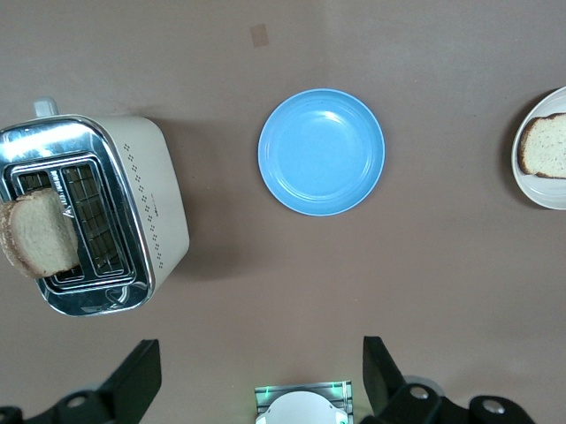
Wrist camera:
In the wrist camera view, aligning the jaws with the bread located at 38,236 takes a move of 27.4 cm to the left and 1.9 cm up.
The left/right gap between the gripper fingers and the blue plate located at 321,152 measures 6.7 cm to the right.
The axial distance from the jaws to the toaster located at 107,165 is 23.2 cm.
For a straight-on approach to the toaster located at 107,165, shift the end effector 19.3 cm to the left and 9.9 cm up.
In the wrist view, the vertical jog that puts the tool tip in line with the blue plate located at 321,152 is 12.9 cm up.
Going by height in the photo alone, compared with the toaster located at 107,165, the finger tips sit lower.
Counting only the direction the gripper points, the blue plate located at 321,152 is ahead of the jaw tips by 39.7 cm.
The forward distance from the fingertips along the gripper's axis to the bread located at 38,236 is 22.7 cm.
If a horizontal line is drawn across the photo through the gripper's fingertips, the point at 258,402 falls below it.
